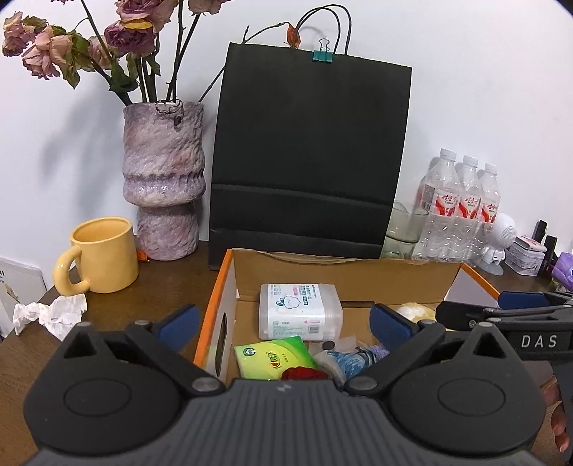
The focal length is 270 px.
I'm curious how wide the wipes pack seen at x=299, y=310 is.
Options: 8 cm | 13 cm
-> 8 cm
What's the straight distance from the yellow mug seen at x=102, y=254 over to the green tissue pack seen at x=271, y=356?
Options: 12 cm | 47 cm | 92 cm | 24 cm
-> 24 cm
What distance is the orange cardboard box from the camera at?
Options: 9 cm | 33 cm | 21 cm | 14 cm
-> 21 cm
Estimate how far from the lens the wipes pack seen at x=299, y=310 is.
Options: 46 cm | 8 cm | 14 cm | 25 cm
-> 25 cm
